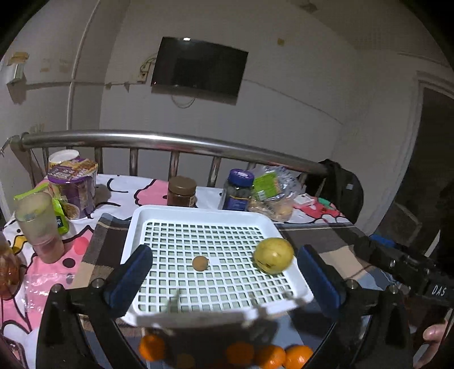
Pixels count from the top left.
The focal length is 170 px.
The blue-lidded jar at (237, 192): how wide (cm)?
7.0 cm
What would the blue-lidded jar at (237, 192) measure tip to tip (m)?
0.103 m
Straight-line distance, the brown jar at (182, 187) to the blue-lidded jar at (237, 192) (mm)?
131 mm
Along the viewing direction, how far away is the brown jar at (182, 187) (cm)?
40.3 cm
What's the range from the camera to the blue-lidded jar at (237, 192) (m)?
0.411 m
